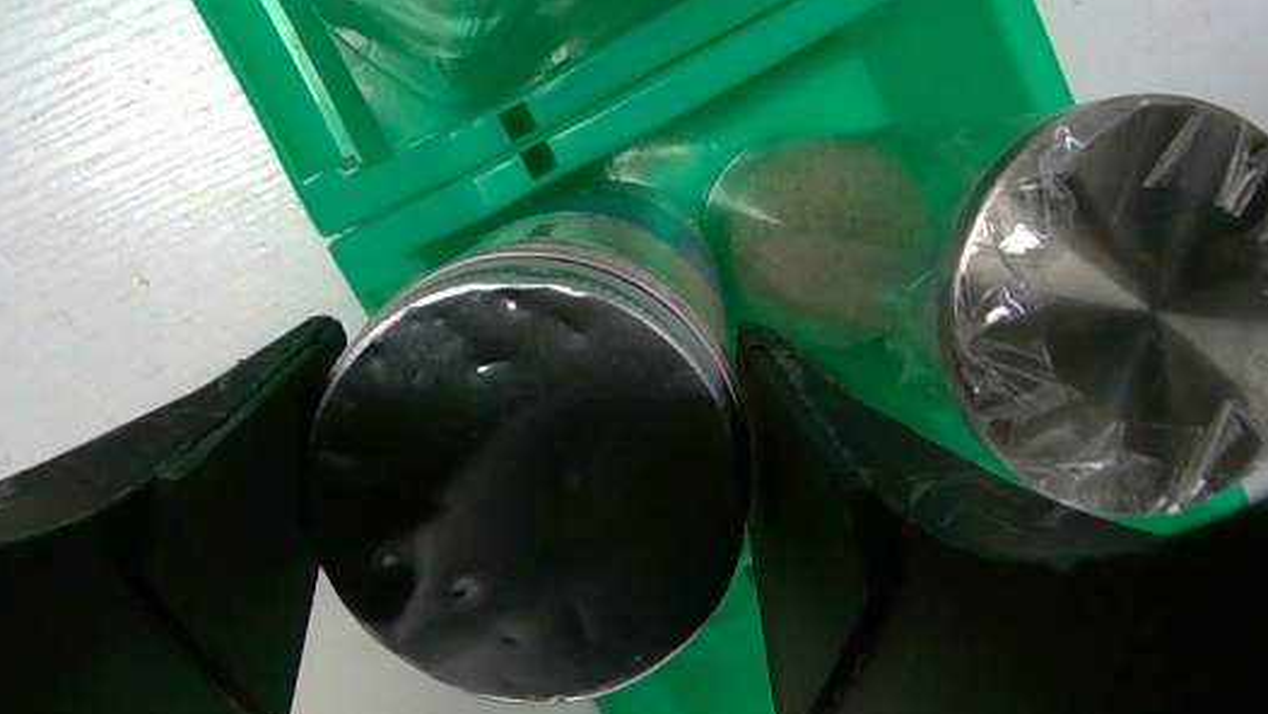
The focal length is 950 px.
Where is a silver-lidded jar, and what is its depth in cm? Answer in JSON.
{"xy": [526, 580], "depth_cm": 11.2}
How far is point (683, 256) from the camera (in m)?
0.17
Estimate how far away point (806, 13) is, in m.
0.22
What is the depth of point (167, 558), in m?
0.08
